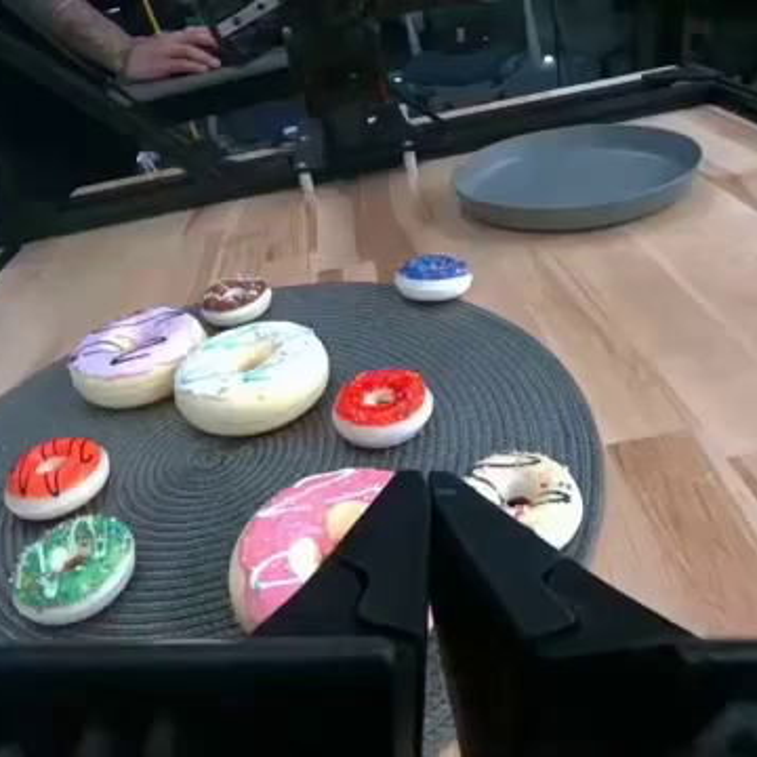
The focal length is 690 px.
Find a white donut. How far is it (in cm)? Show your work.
Pixel: (251, 381)
Endpoints: (180, 405), (324, 353)
Apparent size = sqrt((324 - 180)^2 + (405 - 353)^2) = 153 px
Physical size: about 7.9 cm
Depth = focal length * physical size / apparent size = 690 * 7.9 / 153 = 35.6 cm
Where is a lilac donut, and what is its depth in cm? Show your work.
Pixel: (129, 356)
Endpoints: (74, 385), (205, 332)
Apparent size = sqrt((205 - 74)^2 + (385 - 332)^2) = 141 px
Physical size: about 8.0 cm
Depth = focal length * physical size / apparent size = 690 * 8.0 / 141 = 39.1 cm
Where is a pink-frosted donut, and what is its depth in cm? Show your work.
Pixel: (293, 535)
Endpoints: (232, 602), (348, 470)
Apparent size = sqrt((348 - 232)^2 + (602 - 470)^2) = 176 px
Physical size: about 6.8 cm
Depth = focal length * physical size / apparent size = 690 * 6.8 / 176 = 26.7 cm
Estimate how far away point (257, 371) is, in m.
0.35
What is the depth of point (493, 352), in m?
0.38
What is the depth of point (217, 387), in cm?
34.7
